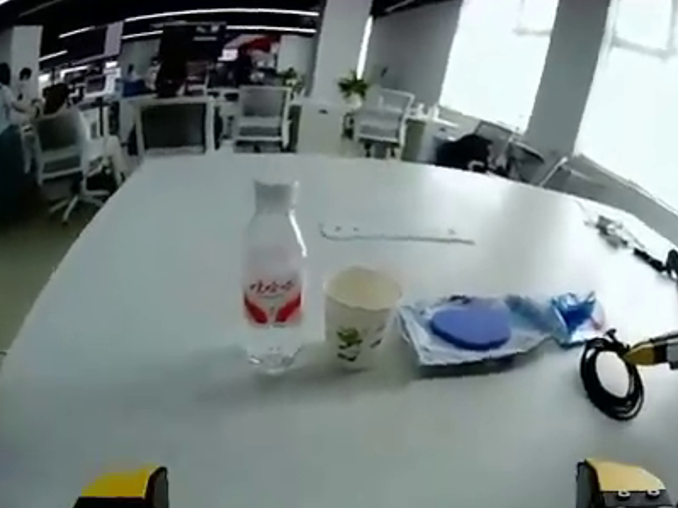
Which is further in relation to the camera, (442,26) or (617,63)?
(442,26)

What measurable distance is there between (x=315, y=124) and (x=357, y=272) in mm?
3018

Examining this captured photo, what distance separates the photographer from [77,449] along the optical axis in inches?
8.19

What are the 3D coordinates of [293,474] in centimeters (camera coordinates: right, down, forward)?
(-3.7, 16.2, 23.0)

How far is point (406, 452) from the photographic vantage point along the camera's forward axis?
0.257 meters

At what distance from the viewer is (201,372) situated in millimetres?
309

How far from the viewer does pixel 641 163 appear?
1864 mm

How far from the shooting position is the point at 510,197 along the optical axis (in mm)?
1052

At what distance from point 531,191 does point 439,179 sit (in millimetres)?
457

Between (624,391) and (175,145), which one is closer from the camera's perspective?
(624,391)

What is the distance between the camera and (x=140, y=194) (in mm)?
713

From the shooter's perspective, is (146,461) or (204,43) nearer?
(146,461)

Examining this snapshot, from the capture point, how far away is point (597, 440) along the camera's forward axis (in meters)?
0.268

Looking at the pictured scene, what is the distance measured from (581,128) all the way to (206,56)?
3221 millimetres

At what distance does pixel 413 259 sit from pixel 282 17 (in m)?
6.179

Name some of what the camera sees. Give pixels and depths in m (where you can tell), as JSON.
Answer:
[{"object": "flat white strip", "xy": [395, 233], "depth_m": 0.644}, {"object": "cable coil", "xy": [614, 374]}, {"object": "paper cup", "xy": [361, 315], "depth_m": 0.298}, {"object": "clear water bottle", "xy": [274, 281]}, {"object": "clear bag", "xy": [471, 323]}, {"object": "blue packet", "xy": [573, 313], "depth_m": 0.437}]

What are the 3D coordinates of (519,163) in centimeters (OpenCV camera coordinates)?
(146.1, -80.0, 266.8)

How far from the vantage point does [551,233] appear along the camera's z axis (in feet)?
2.728
